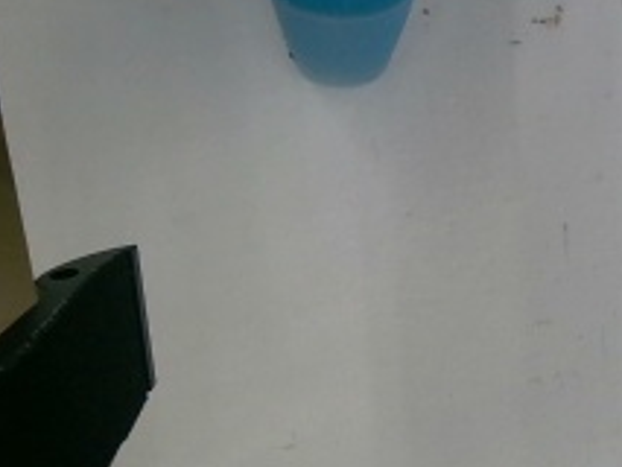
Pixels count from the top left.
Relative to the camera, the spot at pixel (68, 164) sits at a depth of 286 mm.
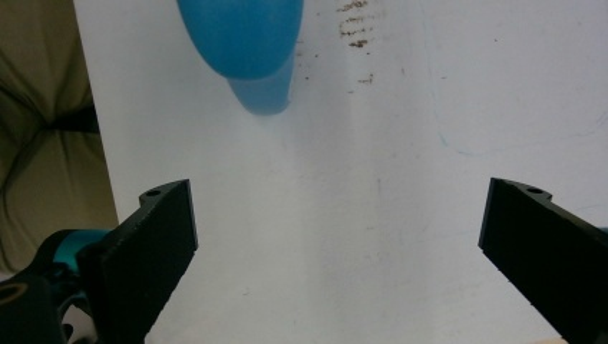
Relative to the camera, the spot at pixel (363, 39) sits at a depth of 279 mm.
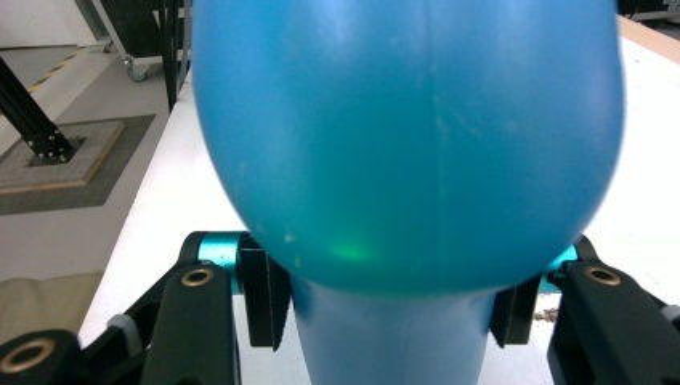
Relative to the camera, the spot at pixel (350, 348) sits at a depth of 77 mm.
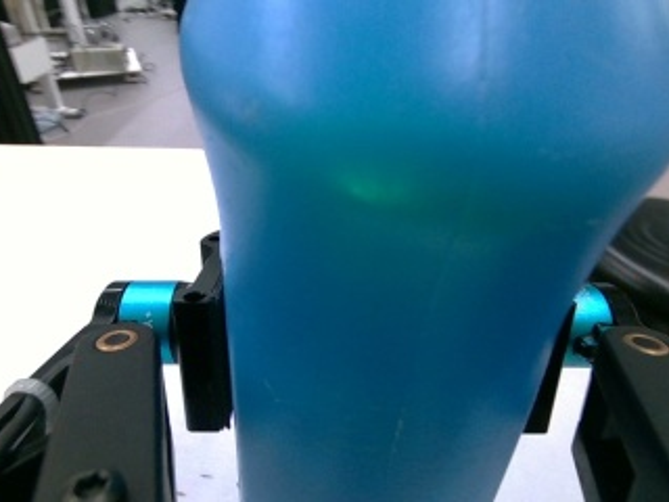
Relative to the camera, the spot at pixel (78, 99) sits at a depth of 2561 mm.
